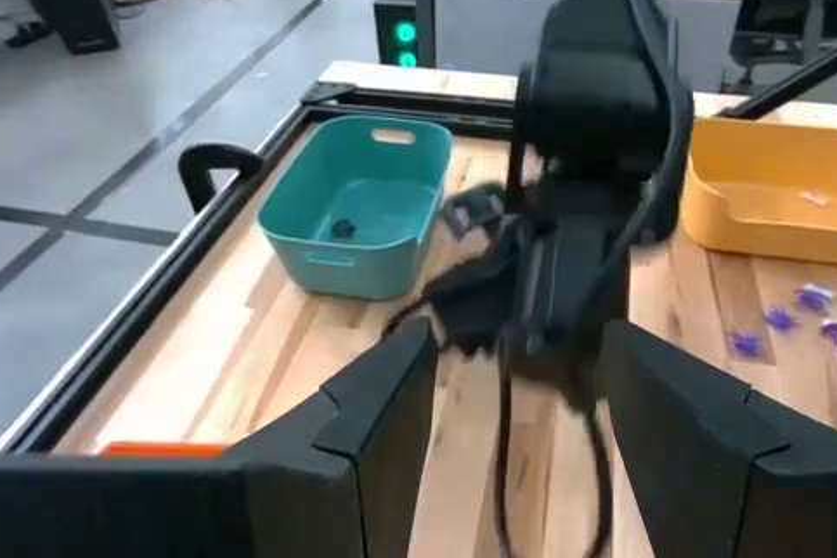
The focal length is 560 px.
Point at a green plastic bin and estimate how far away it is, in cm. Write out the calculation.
Position in the image: (354, 200)
Edges: (274, 188), (432, 219)
Size in the image = sqrt((432 - 274)**2 + (219 - 188)**2) = 161 px
Actual size ~ 16.4 cm
Depth = focal length * actual size / size in the image = 560 * 16.4 / 161 = 57.0 cm
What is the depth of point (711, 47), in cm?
155.3
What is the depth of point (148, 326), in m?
0.502
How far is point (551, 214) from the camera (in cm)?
27.1
